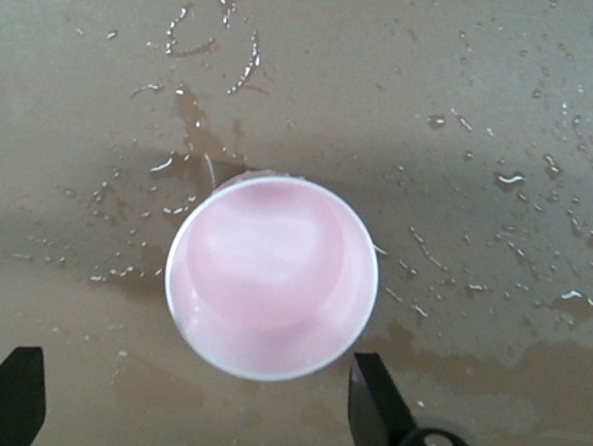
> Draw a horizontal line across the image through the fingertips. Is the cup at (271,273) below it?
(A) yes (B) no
(B)
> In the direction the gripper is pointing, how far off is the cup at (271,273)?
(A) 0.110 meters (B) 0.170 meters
(A)
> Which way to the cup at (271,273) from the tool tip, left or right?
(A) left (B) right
(B)
